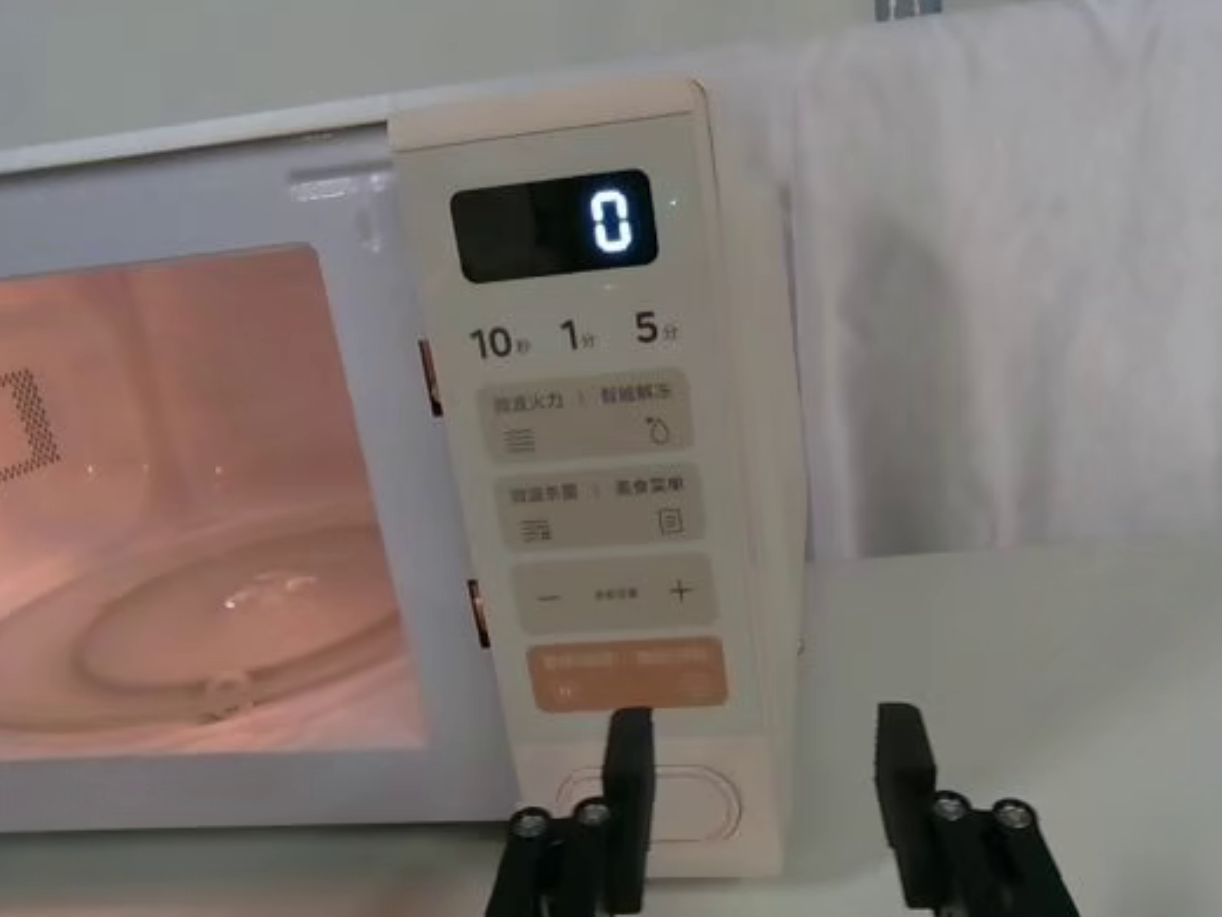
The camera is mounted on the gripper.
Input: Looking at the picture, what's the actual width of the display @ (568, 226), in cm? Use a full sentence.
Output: The width of the display @ (568, 226) is 2.3 cm.
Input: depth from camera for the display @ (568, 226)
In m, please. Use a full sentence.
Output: Relative to the camera, the display @ (568, 226) sits at a depth of 0.235 m.
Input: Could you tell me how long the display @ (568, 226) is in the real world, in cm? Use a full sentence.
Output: From one end to the other, the display @ (568, 226) is roughly 5.1 cm.
